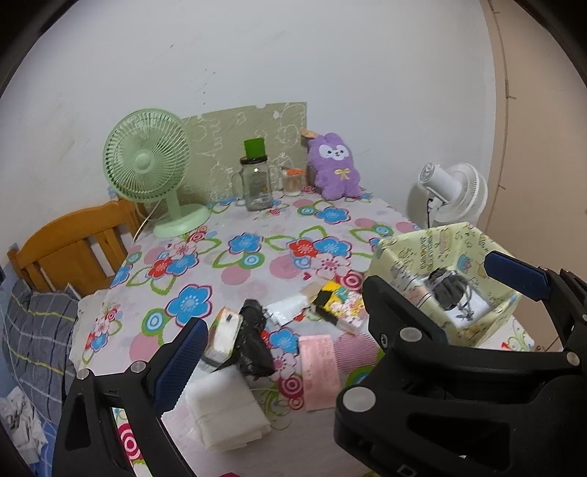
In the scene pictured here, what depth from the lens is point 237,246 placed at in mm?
447

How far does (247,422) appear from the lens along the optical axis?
16.6 centimetres

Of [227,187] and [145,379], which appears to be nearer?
[145,379]

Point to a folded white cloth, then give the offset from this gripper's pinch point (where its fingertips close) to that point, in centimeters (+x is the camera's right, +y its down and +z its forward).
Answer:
(223, 410), offset (-6.9, 11.3, 4.2)

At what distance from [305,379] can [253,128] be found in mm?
638

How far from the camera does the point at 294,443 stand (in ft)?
0.531

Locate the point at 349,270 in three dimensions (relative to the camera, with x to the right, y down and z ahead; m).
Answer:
(0.089, 0.024, 0.364)

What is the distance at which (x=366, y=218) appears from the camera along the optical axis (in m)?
0.508

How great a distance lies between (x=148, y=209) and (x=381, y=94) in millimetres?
874

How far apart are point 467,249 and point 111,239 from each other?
963mm

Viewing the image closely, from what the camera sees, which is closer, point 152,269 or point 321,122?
point 152,269

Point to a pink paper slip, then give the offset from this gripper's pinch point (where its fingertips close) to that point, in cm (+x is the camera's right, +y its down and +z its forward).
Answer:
[321,371], offset (2.7, 8.8, 8.9)

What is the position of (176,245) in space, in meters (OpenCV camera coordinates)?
(-0.276, -0.025, 0.471)

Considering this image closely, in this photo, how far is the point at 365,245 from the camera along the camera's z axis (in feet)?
1.377

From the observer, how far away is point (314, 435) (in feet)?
0.550

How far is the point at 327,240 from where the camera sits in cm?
44.3

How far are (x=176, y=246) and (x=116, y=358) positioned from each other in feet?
0.970

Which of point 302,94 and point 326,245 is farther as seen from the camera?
point 302,94

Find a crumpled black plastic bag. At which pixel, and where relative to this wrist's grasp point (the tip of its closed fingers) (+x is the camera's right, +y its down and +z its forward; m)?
[253,343], offset (-0.043, 0.054, 0.085)

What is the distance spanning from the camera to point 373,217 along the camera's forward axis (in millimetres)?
514
